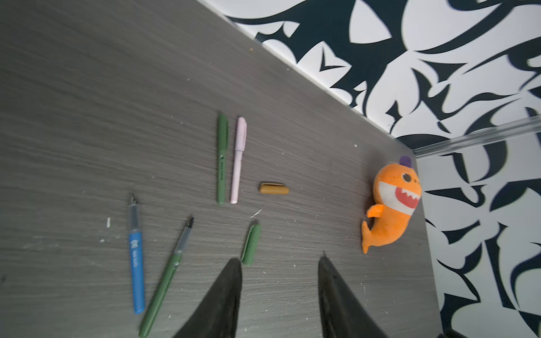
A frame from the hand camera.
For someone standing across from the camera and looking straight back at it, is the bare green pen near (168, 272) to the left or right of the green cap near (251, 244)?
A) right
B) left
A) right
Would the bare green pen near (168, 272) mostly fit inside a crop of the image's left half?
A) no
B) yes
B) yes
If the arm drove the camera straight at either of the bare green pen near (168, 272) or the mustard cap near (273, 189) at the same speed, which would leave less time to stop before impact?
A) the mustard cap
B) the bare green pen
B) the bare green pen
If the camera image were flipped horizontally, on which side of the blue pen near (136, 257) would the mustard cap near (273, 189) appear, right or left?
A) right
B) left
B) left
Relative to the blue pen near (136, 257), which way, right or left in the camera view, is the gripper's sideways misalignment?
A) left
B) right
B) right
